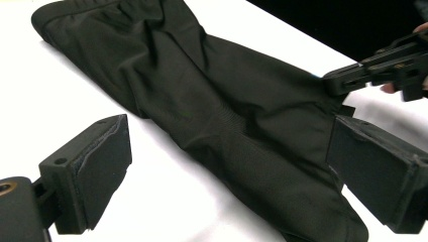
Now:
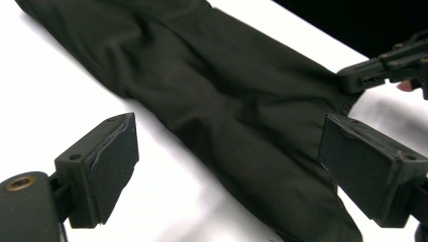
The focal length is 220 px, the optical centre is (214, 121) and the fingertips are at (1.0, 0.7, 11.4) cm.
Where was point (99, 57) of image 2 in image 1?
[115, 79]
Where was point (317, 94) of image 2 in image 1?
[307, 99]
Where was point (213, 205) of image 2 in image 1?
[220, 209]
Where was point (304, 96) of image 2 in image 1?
[296, 102]
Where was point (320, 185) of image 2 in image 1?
[325, 187]
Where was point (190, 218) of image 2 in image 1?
[195, 223]
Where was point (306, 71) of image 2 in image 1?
[294, 78]
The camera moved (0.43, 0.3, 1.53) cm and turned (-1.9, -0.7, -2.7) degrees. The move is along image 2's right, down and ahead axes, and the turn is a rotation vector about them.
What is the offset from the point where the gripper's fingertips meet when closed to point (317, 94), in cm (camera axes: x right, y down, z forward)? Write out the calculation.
Same point in image 1: (307, 99)
Lens distortion: small
With the camera's turn undone = (307, 99) rotated by (1.9, 0.7, 2.7) degrees = (312, 96)
Disparity in x = 312 - 317 = -5 px, too small to triangulate
Estimated depth ≈ 24.6 cm
Right of the camera = (x - centre x) × depth / focal length = (317 - 214) × 24.6 / 220 = 11.5 cm
Down from the camera = (y - centre y) × depth / focal length = (94 - 121) × 24.6 / 220 = -3.0 cm
Offset = (right, down, depth) - fingertips = (11.5, -3.0, 24.6) - (1.0, 0.7, 11.4) = (10.5, -3.7, 13.2) cm
Between the fingers? no
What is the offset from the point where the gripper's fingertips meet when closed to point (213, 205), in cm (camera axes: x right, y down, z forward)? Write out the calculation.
Same point in image 1: (220, 209)
Lens distortion: small
With the camera's turn undone = (220, 209) rotated by (1.9, 0.7, 2.7) degrees = (219, 201)
Disparity in x = 219 - 213 = 6 px, too small to triangulate
Estimated depth ≈ 14.9 cm
Right of the camera = (x - centre x) × depth / focal length = (213 - 214) × 14.9 / 220 = -0.1 cm
Down from the camera = (y - centre y) × depth / focal length = (205 - 121) × 14.9 / 220 = 5.7 cm
Offset = (right, down, depth) - fingertips = (-0.1, 5.7, 14.9) - (1.0, 0.7, 11.4) = (-1.1, 5.0, 3.5) cm
Between the fingers? no
